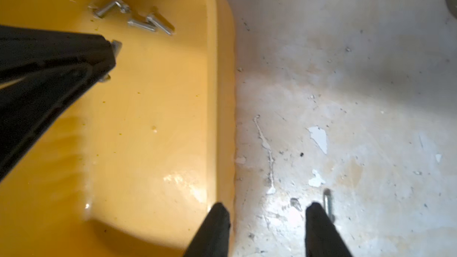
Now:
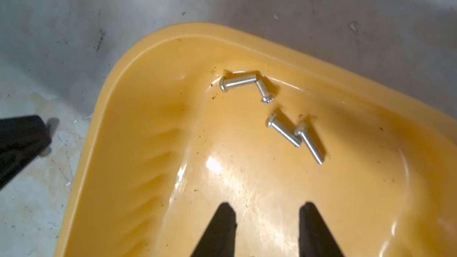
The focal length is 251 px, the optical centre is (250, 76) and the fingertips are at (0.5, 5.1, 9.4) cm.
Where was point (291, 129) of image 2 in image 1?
[143, 20]
